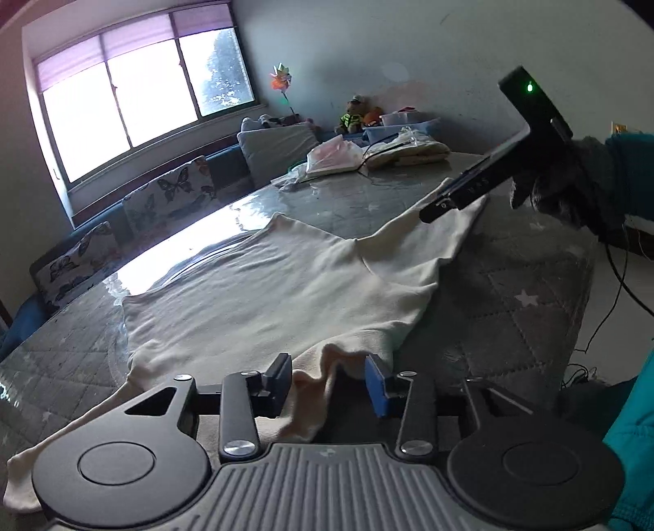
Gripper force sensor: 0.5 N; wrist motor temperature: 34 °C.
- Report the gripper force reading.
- It reads 0.5 N.
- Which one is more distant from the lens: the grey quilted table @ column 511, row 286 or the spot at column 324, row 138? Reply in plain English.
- The spot at column 324, row 138, by depth.
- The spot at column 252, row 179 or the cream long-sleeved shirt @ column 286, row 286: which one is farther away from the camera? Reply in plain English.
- The spot at column 252, row 179 sits farther back.
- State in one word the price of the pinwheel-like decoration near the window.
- Unknown
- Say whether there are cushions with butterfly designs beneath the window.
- Yes, there are.
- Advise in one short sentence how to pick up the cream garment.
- Pinch a raised fold of the fabric gently and lift it slowly so it doesn't snag or stretch.
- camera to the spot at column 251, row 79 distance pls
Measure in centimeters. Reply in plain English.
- The camera is 253.2 centimetres from the spot at column 251, row 79.
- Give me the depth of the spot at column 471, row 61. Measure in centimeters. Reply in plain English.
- Approximately 119.4 centimetres.
